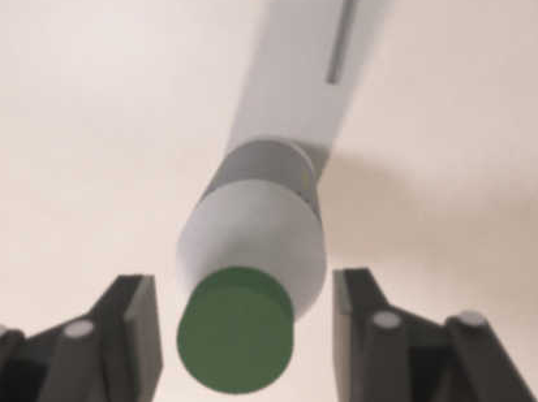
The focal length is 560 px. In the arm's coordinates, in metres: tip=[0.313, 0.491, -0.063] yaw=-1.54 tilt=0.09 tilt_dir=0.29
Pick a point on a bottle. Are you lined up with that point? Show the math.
Bottle: pixel (249, 259)
Spot straight below the gripper: (250, 294)
Offset right in the picture ≈ -0.002 m
Offset up in the picture ≈ 0.001 m
Picture right, in the arm's axes = (cos(yaw), sin(yaw)) = (cos(-1.54), sin(-1.54)) = (0.031, -1.000)
Picture up, in the arm's axes = (-sin(yaw), cos(yaw)) = (1.000, 0.031)
Move = offset right * picture right + offset up * picture up = -0.002 * (0.031, -1.000) + 0.001 * (1.000, 0.031) = (0.001, 0.002) m
New position = tip + move = (0.313, 0.491) + (0.001, 0.002) = (0.314, 0.493) m
Length of the move = sqrt(0.001^2 + 0.002^2) = 0.002 m
Lined up (within 0.02 m)? 0.002 < 0.02, so yes
